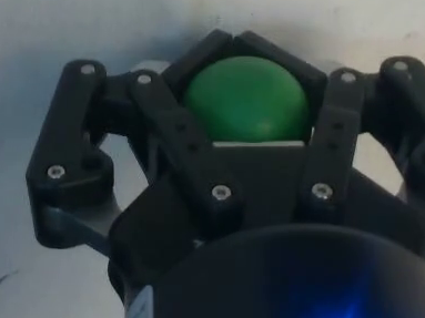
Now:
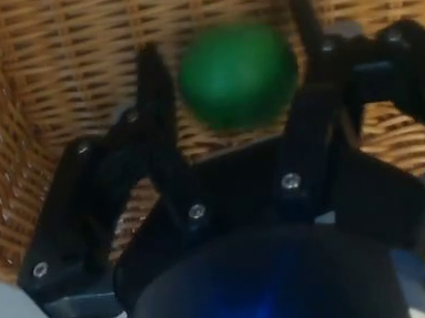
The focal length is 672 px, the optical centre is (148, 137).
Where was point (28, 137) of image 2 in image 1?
out of view
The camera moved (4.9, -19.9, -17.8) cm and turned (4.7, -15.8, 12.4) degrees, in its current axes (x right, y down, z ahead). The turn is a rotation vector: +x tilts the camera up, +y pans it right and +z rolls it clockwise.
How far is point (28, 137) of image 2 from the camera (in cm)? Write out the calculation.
Match in image 1: out of view, so can't triangulate
Estimated depth ≈ 29.7 cm
